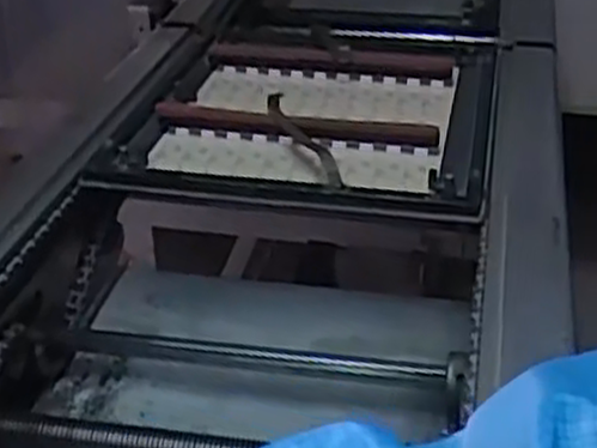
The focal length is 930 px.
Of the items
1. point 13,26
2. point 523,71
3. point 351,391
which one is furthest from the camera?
point 13,26

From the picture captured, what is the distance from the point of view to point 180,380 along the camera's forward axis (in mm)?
619

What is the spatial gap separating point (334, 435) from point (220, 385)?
0.336 meters

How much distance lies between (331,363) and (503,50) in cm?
37.2

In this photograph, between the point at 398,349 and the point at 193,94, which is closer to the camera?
the point at 398,349

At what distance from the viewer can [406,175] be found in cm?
63.2

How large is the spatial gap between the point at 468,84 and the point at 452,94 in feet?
0.075

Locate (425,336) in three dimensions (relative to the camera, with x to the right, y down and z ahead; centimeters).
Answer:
(9.2, 8.1, 67.1)

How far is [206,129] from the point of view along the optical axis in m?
0.691

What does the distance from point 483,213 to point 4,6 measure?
4.673 feet

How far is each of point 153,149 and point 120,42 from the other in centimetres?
46.5

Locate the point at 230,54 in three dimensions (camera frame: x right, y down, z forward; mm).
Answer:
(-57, -141, 781)

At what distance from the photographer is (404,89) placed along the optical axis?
765 millimetres

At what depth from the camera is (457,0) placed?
4.245 feet

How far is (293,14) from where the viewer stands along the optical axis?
1080 mm

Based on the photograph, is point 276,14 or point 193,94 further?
point 276,14

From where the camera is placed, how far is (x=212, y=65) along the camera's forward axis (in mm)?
792

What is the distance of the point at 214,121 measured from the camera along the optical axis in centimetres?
68.5

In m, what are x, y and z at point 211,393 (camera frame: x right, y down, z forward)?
(-0.058, 0.113, 0.616)

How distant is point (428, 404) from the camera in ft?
1.931

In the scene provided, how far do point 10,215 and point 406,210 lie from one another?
0.250 metres

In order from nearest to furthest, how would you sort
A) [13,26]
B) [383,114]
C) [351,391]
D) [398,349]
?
[351,391] → [398,349] → [383,114] → [13,26]

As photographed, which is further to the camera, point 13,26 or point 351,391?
point 13,26
